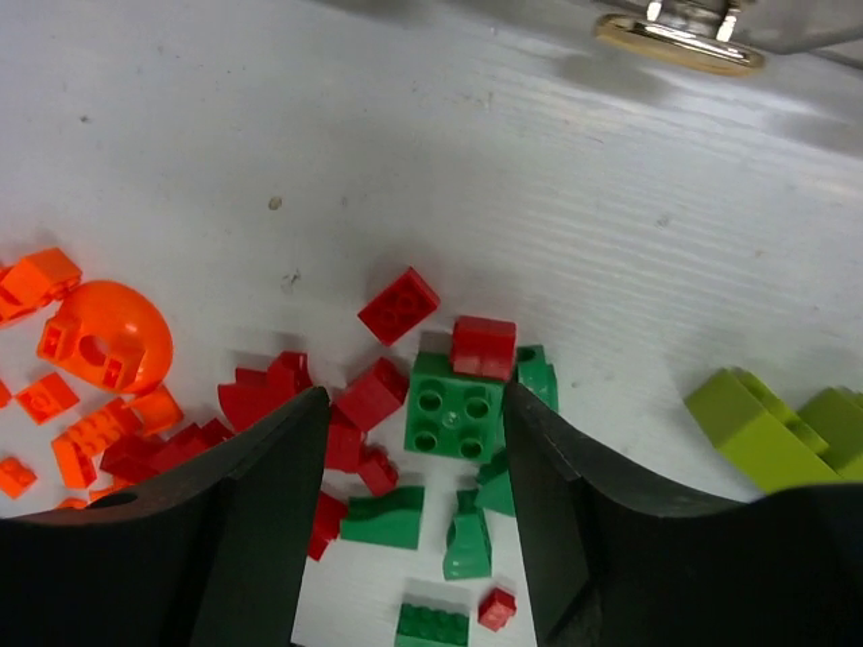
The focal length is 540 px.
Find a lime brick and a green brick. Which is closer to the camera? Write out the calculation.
Lime brick: at (747, 423), depth ≈ 16.1 cm
Green brick: at (453, 410), depth ≈ 18.2 cm
Compare the depths: 16.1 < 18.2
Closer to the camera: lime brick
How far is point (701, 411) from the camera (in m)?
0.182
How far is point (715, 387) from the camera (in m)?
0.183
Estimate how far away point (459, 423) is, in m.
0.182
